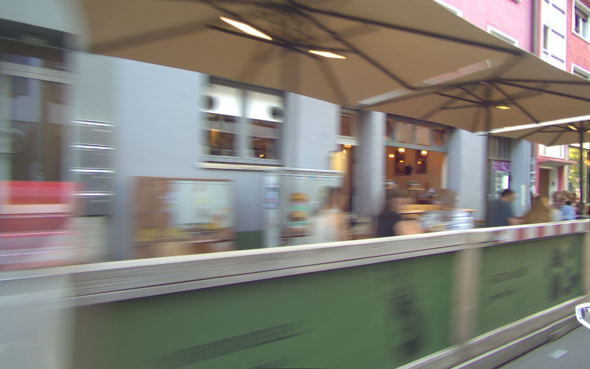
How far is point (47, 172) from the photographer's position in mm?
4659

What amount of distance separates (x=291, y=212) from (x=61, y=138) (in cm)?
386

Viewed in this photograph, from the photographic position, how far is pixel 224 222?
500 centimetres

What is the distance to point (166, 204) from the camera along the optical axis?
463 centimetres

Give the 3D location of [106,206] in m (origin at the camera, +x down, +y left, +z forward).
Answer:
(0.28, 2.83, 4.49)

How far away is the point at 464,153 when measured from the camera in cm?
920

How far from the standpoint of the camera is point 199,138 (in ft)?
16.9

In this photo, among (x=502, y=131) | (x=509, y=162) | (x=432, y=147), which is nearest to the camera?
(x=502, y=131)

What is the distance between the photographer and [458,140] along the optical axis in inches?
355

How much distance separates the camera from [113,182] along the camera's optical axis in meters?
4.56

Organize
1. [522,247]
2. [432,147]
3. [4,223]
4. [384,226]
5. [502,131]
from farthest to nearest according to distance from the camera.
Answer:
[432,147] → [502,131] → [4,223] → [522,247] → [384,226]

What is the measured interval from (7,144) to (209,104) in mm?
2977

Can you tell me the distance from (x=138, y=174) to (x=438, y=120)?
18.2 ft

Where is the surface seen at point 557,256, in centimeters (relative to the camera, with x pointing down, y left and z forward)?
(75, -290, 337)

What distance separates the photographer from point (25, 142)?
4.58 m

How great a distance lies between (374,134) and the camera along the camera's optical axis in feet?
23.8

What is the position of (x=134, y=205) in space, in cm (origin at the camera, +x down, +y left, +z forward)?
(26, 237, 440)

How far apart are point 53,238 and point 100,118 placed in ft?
5.76

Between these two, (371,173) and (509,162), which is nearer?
(371,173)

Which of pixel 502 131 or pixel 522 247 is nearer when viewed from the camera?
pixel 522 247

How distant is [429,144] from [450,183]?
1.37m

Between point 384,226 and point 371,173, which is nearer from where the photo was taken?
point 384,226

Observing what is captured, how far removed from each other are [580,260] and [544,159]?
379 inches
